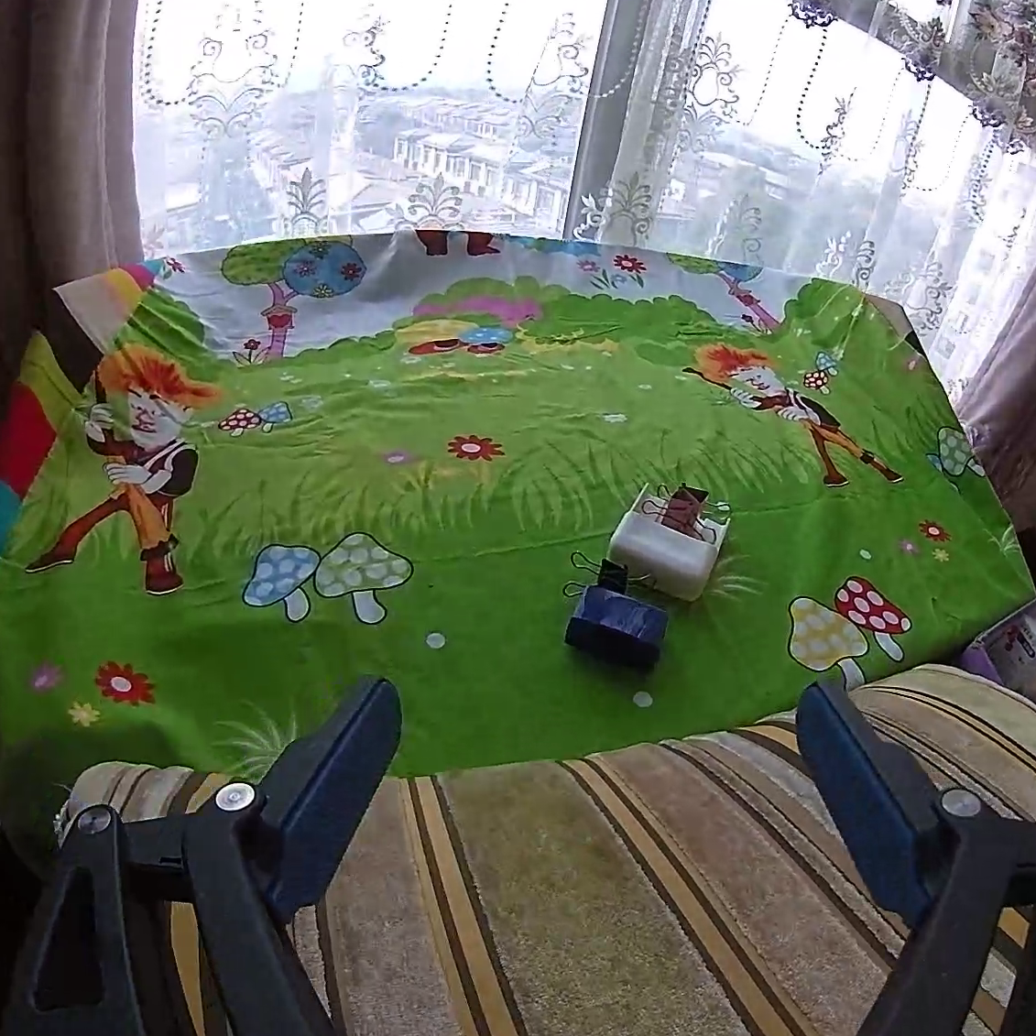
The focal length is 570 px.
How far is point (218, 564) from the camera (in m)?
0.289
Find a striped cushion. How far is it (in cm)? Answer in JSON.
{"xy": [649, 911], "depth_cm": 14.0}
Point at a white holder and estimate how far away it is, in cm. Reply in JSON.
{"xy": [680, 564], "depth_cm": 32.7}
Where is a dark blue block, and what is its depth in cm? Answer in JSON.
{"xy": [614, 627], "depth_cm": 28.5}
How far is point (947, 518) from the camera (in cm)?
46.5
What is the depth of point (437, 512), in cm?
35.7
